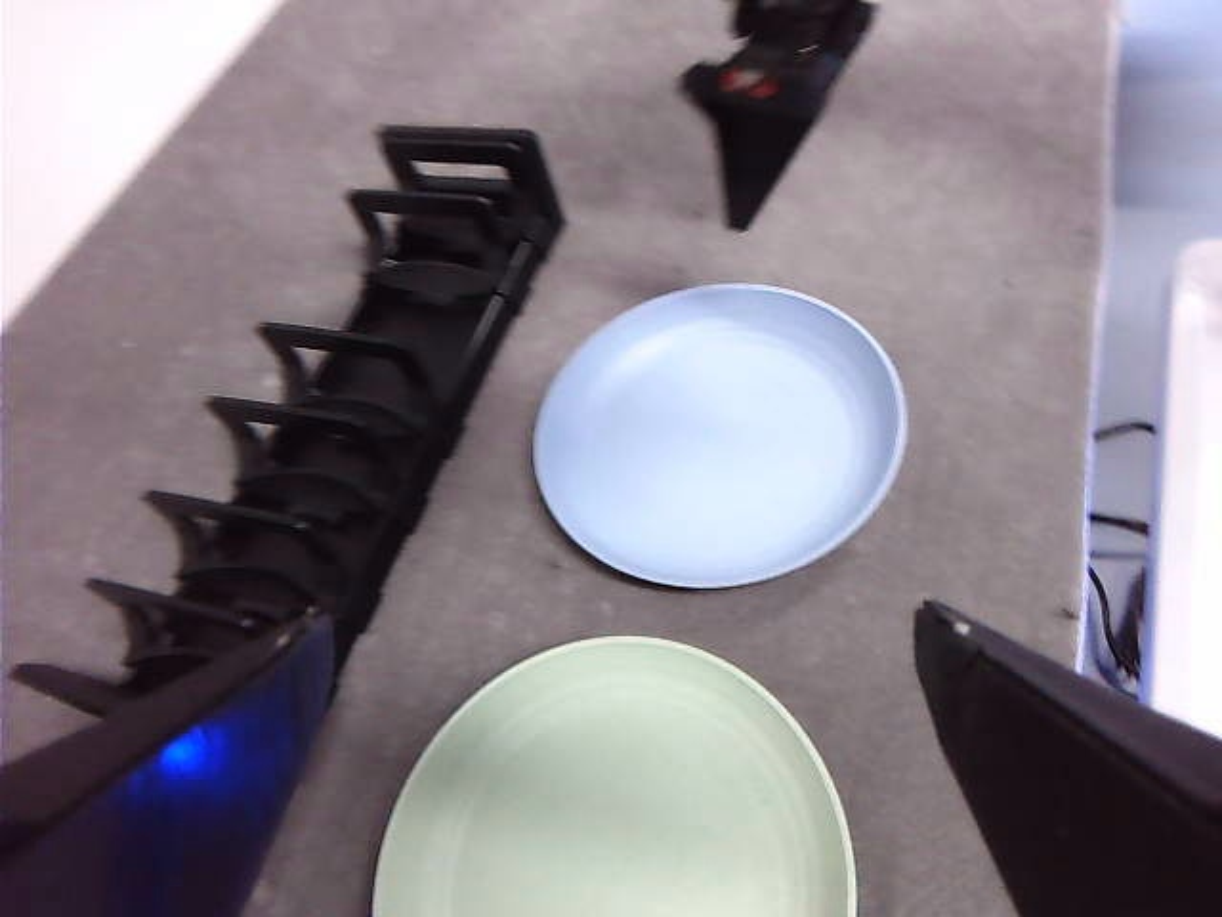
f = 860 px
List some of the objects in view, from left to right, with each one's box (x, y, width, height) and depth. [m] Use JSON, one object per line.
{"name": "black dish rack", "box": [0, 126, 563, 791], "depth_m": 0.074}
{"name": "light green plate", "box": [372, 636, 483, 281], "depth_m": 0.396}
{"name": "light blue plate", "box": [533, 285, 374, 303], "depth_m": 0.489}

